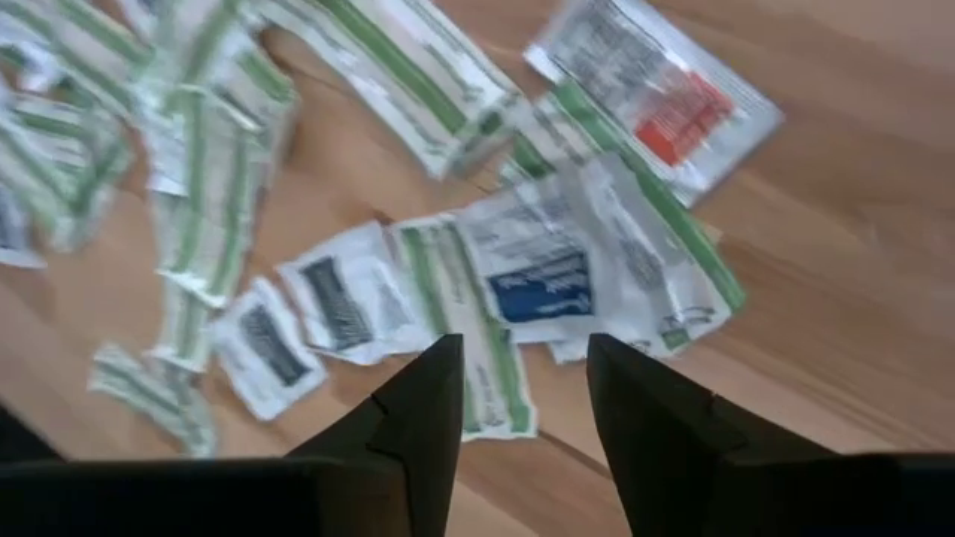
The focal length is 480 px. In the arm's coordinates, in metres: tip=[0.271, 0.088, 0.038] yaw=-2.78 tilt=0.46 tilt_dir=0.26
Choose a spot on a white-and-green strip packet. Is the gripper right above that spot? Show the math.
White-and-green strip packet: pixel (433, 254)
Spot straight below the gripper: (584, 290)
Error right in the picture ~ -0.053 m
Error up in the picture ~ 0.004 m
Picture right, in the arm's axes = (cos(yaw), sin(yaw)) = (cos(-2.78), sin(-2.78)) = (-0.935, -0.354)
Picture up, in the arm's axes = (-sin(yaw), cos(yaw)) = (0.354, -0.935)
Move = error right * picture right + error up * picture up = -0.053 * (-0.935, -0.354) + 0.004 * (0.354, -0.935) = (0.051, 0.015) m
Target = tip + move = (0.271, 0.088) + (0.051, 0.015) = (0.322, 0.103) m
Distance to move = sqrt(0.051**2 + 0.015**2) = 0.053 m
Lined up (within 0.02 m)? 0.053 >= 0.02, so no
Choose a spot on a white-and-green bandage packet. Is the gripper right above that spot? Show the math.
White-and-green bandage packet: pixel (423, 75)
Spot straight below the gripper: (584, 290)
Error right in the picture ~ -0.054 m
Error up in the picture ~ 0.062 m
Picture right, in the arm's axes = (cos(yaw), sin(yaw)) = (cos(-2.78), sin(-2.78)) = (-0.935, -0.354)
Picture up, in the arm's axes = (-sin(yaw), cos(yaw)) = (0.354, -0.935)
Move = error right * picture right + error up * picture up = -0.054 * (-0.935, -0.354) + 0.062 * (0.354, -0.935) = (0.072, -0.039) m
Target = tip + move = (0.271, 0.088) + (0.072, -0.039) = (0.343, 0.049) m
Distance to move = sqrt(0.072**2 + (-0.039)**2) = 0.082 m
Lined up (within 0.02 m)? 0.082 >= 0.02, so no
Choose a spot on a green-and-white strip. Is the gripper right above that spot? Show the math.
Green-and-white strip: pixel (100, 52)
Spot straight below the gripper: (584, 290)
Error right in the picture ~ -0.212 m
Error up in the picture ~ 0.075 m
Picture right, in the arm's axes = (cos(yaw), sin(yaw)) = (cos(-2.78), sin(-2.78)) = (-0.935, -0.354)
Picture up, in the arm's axes = (-sin(yaw), cos(yaw)) = (0.354, -0.935)
Move = error right * picture right + error up * picture up = -0.212 * (-0.935, -0.354) + 0.075 * (0.354, -0.935) = (0.225, 0.005) m
Target = tip + move = (0.271, 0.088) + (0.225, 0.005) = (0.496, 0.093) m
Distance to move = sqrt(0.225**2 + 0.005**2) = 0.225 m
Lined up (within 0.02 m)? 0.225 >= 0.02, so no
